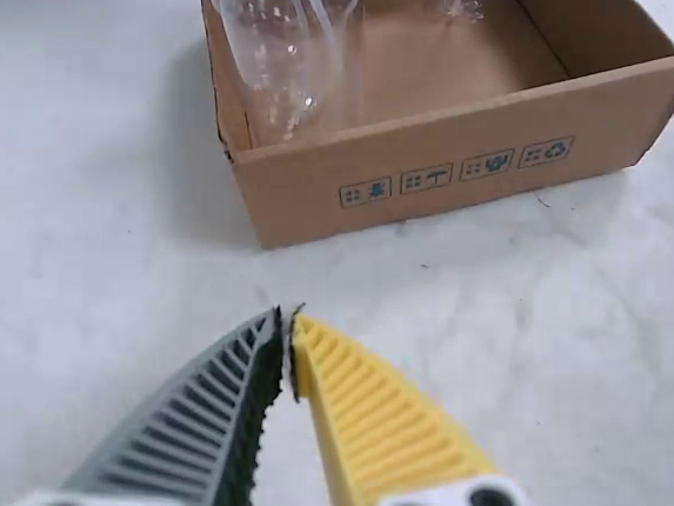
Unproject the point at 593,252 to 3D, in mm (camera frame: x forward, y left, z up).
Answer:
(199, -95, 0)

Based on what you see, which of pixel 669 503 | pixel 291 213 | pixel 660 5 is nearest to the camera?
pixel 669 503

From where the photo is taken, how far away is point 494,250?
0.20 meters

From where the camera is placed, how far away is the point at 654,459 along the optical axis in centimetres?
15.9

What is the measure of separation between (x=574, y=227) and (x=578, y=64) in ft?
0.28

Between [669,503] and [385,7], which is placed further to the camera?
[385,7]

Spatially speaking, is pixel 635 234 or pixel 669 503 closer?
pixel 669 503

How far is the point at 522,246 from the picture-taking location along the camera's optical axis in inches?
7.98

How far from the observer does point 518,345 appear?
180 mm

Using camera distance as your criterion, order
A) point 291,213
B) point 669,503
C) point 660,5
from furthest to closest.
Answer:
point 660,5 > point 291,213 > point 669,503

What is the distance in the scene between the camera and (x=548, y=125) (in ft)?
0.61

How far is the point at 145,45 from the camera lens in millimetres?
308

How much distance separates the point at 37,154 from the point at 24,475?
6.34 inches

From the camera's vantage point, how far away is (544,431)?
0.17 metres

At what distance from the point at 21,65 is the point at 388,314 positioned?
10.97 inches

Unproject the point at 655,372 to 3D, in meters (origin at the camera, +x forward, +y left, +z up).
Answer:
(0.172, -0.101, -0.038)

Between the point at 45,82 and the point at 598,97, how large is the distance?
28.7cm

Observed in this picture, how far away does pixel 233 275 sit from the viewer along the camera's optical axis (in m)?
0.21

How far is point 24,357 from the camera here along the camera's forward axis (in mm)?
202

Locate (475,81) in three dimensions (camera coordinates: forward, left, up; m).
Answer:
(0.250, -0.065, 0.081)

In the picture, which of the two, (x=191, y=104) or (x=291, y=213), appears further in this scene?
(x=191, y=104)

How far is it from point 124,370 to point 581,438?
15.4 cm

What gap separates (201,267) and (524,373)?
12.6cm
